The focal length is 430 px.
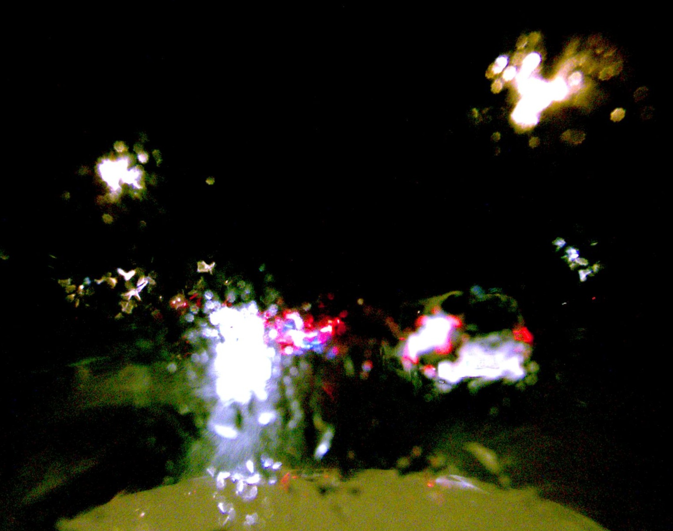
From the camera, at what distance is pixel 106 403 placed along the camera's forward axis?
7.92 m

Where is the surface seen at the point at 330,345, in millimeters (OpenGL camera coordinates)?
(-186, -2317, -12476)

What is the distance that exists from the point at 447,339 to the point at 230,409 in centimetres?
382

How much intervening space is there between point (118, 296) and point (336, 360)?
2156cm

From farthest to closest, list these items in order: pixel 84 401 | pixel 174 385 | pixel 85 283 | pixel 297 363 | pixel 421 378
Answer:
pixel 85 283
pixel 297 363
pixel 174 385
pixel 84 401
pixel 421 378

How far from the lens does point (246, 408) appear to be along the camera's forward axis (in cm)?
719

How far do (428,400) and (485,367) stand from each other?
981 mm

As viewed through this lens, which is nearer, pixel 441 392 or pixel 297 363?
pixel 441 392

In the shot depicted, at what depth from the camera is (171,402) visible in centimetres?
781

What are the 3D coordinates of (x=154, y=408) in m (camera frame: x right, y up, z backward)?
(-2.65, -2.06, -5.99)

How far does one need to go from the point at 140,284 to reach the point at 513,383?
93.1 feet

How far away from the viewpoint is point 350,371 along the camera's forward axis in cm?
1241

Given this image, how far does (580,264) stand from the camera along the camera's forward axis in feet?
209

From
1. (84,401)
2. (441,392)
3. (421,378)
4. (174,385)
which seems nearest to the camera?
(441,392)

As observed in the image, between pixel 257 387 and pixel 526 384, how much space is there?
6.03 m

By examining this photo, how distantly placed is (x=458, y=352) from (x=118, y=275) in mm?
27958

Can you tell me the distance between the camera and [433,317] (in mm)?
6404

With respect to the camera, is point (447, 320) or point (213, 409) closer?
point (447, 320)

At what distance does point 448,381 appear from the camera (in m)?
6.26

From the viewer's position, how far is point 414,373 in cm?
732

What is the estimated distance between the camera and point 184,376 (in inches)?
460

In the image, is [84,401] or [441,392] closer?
[441,392]

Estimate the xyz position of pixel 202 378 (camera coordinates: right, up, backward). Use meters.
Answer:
(-3.67, -3.05, -11.37)
